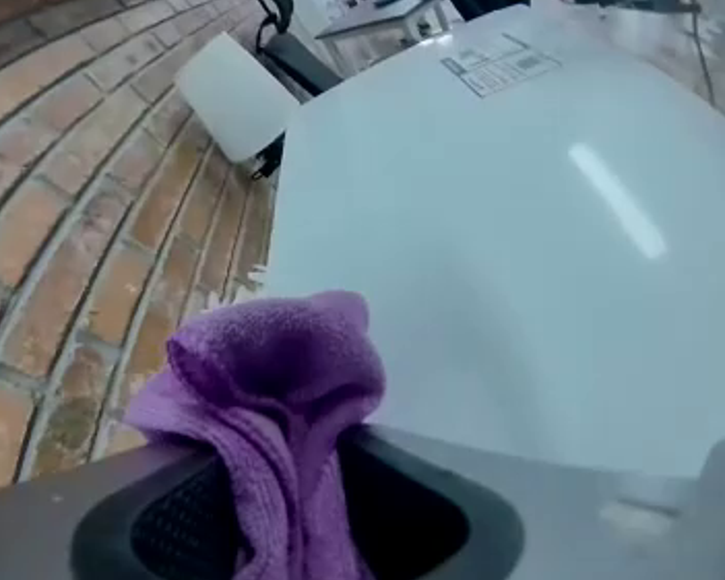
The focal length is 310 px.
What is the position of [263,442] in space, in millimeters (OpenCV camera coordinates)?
(-25, 42, 77)

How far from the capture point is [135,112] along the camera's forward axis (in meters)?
0.33

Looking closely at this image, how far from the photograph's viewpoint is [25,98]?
17.6 centimetres

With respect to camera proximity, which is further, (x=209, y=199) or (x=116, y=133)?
(x=209, y=199)

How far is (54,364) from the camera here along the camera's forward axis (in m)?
0.18

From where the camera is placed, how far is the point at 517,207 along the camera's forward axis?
0.506 ft

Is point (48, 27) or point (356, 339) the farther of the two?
point (48, 27)

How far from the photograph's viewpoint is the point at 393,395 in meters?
0.14

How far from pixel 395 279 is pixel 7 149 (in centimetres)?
37.1

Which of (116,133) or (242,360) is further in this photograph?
(116,133)

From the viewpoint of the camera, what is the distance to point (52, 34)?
0.663 ft

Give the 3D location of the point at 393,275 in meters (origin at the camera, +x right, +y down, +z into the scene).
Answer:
(0.016, -0.008, 0.167)

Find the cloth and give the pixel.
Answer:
(292, 500)

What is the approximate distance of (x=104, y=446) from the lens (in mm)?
206

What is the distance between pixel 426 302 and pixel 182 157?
0.45 meters

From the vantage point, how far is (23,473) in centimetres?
13.2

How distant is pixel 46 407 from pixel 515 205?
360 millimetres

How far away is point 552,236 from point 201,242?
1.367 feet
